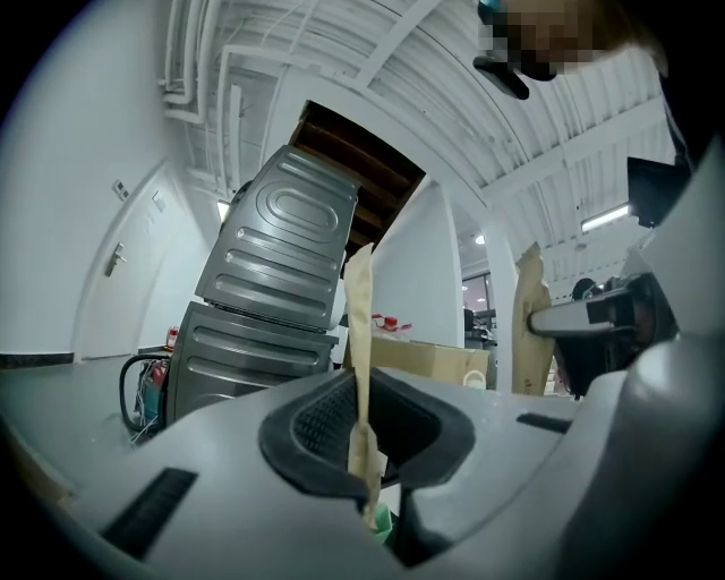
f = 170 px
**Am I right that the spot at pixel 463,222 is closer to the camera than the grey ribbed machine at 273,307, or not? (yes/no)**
no

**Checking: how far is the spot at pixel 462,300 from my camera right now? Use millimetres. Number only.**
1090

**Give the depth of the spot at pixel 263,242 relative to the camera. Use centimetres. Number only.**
54.8

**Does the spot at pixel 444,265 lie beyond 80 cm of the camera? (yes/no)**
yes

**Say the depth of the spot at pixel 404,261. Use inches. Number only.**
65.2

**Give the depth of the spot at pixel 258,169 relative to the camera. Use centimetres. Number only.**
157.2

